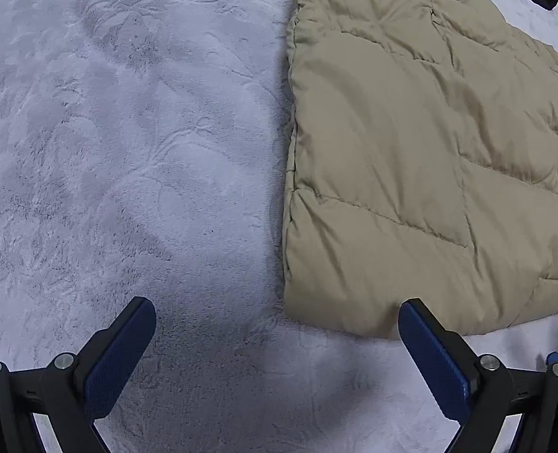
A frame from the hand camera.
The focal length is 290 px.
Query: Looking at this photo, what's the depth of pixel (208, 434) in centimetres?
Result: about 13.4 centimeters
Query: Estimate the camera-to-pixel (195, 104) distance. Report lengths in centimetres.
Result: about 16.5 centimeters
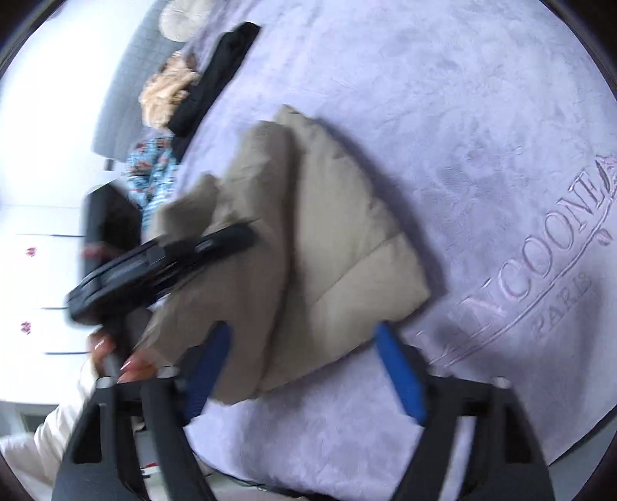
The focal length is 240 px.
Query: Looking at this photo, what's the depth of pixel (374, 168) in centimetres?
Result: about 19.9 centimeters
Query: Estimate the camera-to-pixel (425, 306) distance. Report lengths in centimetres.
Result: about 16.1 centimeters
